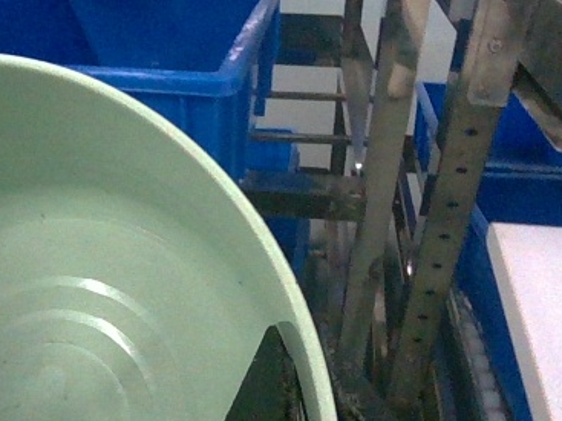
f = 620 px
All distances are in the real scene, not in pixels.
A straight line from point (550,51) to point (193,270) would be 0.519 metres long.
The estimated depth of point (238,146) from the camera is 0.594 metres.
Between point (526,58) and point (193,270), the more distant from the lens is point (526,58).
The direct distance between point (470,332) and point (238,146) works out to 0.608 metres.
